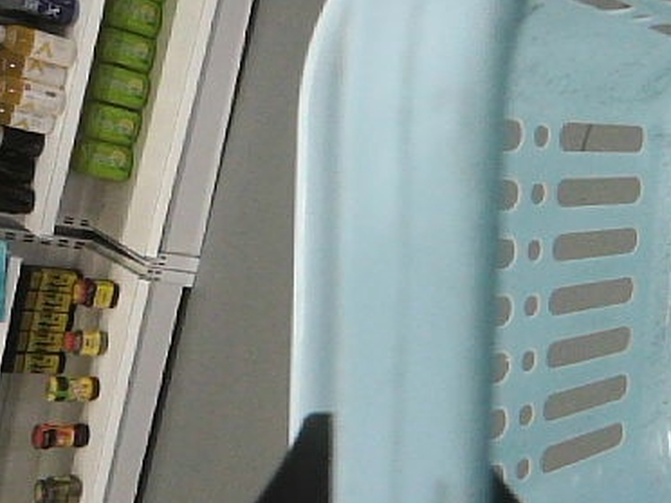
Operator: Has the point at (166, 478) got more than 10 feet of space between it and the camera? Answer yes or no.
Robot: No.
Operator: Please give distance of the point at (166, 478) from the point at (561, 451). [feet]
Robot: 7 feet.
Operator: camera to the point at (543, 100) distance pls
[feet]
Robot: 1 foot.
